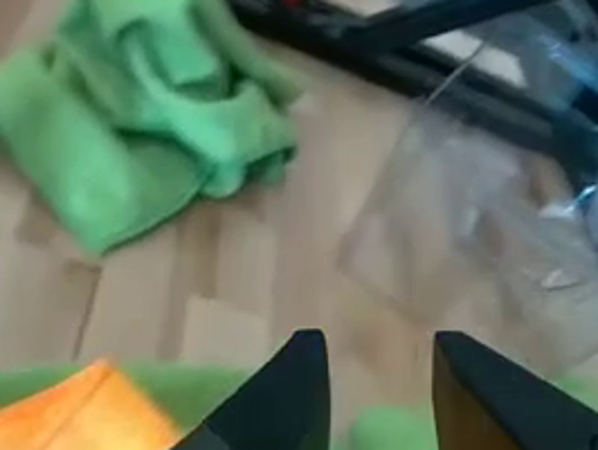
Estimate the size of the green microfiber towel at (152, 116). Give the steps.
Physical size ≈ 13.4 cm
Edges: (63, 17), (224, 196)
Size in the image = √((224 − 63)² + (196 − 17)²) = 241 px
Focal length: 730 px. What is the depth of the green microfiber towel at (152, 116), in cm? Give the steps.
Depth = focal length × physical size / size in the image = 730 × 13.4 / 241 = 40.6 cm
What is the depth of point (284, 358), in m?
0.095
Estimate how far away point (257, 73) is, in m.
0.440
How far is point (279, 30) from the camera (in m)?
0.574
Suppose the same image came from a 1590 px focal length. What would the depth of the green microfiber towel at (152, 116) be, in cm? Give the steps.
Depth = focal length × physical size / size in the image = 1590 × 13.4 / 241 = 88.4 cm
